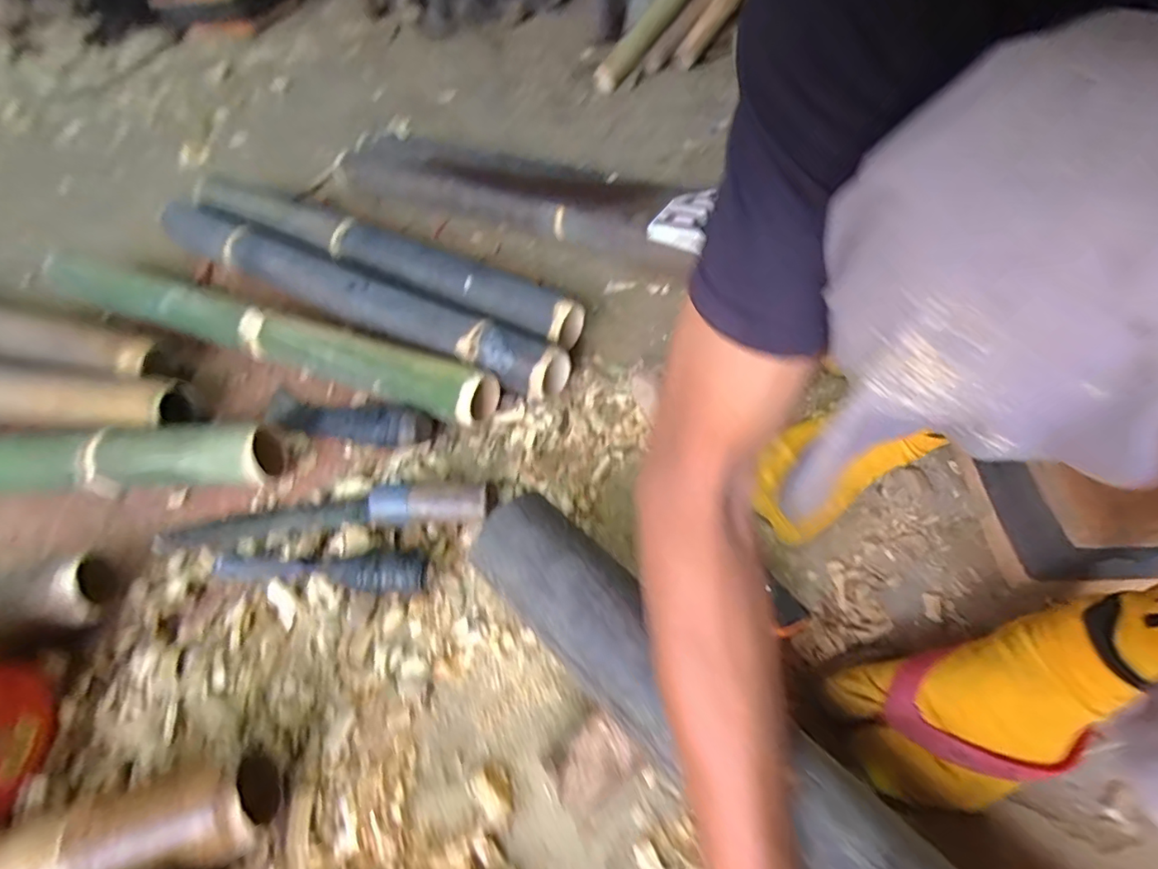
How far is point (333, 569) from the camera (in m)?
0.463
